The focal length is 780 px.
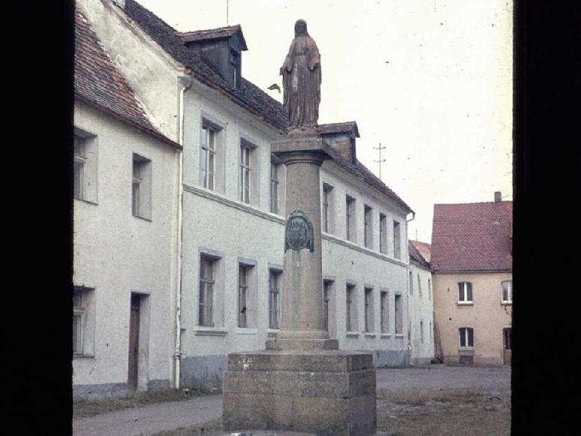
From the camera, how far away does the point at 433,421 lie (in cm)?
1071

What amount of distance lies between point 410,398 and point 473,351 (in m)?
30.0

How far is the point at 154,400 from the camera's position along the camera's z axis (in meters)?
14.5

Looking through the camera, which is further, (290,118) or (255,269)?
(255,269)

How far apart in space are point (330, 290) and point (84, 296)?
1356cm

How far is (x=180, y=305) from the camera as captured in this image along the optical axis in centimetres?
1676

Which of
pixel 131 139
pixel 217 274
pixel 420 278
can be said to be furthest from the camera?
pixel 420 278

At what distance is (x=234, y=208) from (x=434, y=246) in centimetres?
2818

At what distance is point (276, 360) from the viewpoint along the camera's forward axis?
8.52m

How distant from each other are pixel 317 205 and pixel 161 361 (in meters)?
8.23

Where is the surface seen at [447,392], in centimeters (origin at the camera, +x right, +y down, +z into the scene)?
(326, 362, 1614)

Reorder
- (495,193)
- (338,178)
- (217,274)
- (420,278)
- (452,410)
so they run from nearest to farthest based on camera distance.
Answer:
(452,410) < (217,274) < (338,178) < (420,278) < (495,193)

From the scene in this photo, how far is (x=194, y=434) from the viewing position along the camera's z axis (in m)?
9.07

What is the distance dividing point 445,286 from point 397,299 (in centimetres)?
1029

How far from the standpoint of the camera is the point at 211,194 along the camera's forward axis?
18273 mm

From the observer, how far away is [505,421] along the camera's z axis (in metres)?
10.8

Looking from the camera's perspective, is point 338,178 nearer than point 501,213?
Yes

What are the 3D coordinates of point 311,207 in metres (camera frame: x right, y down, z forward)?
(0.25, -0.13, 9.11)

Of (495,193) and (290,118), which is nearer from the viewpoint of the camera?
(290,118)

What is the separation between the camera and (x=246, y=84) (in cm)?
2519

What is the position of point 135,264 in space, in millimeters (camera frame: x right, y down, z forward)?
(-3105, 924, 15614)

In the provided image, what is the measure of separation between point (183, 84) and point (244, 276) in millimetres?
5551

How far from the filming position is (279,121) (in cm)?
2305
